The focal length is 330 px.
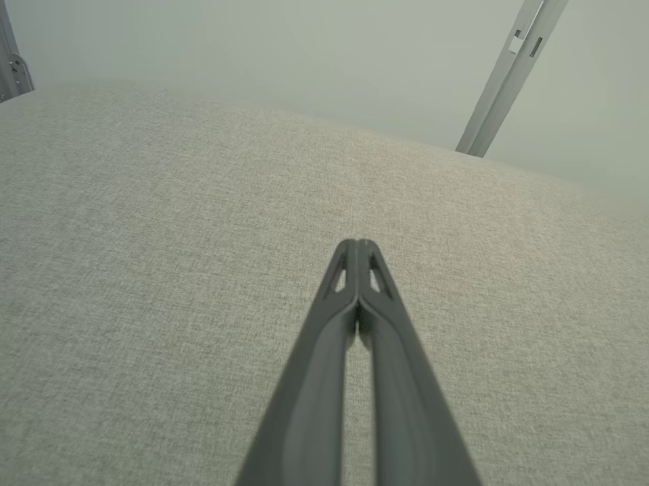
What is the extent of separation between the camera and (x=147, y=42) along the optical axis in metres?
0.642

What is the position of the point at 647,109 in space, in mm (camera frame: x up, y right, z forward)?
(280, 673, 612)

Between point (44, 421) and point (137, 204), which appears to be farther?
point (137, 204)

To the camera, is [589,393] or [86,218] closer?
[589,393]

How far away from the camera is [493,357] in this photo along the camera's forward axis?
192 mm

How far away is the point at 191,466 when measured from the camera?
0.459 feet

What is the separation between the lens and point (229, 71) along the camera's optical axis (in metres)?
0.664

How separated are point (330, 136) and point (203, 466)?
316 mm

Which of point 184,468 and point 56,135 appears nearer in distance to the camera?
point 184,468

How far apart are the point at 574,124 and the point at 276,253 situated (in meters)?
0.761

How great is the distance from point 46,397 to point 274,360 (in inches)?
3.89

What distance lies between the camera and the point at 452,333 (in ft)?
0.652

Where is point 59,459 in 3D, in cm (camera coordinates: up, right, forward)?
(-8.7, -10.6, 13.3)

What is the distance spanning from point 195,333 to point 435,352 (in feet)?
0.436

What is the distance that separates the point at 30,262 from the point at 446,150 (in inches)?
16.68

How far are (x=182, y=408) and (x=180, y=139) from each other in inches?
9.30

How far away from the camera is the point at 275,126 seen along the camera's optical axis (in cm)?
35.9

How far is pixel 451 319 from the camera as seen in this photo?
0.205 metres

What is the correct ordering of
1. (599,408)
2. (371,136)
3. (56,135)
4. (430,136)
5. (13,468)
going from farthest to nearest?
(430,136)
(371,136)
(56,135)
(599,408)
(13,468)

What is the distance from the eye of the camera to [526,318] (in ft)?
0.707

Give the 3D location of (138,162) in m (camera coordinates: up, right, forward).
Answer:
(0.065, -0.148, 0.267)

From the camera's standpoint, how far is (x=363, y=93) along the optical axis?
2.175ft

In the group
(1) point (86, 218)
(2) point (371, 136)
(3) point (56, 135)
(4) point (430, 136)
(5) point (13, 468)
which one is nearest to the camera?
(5) point (13, 468)
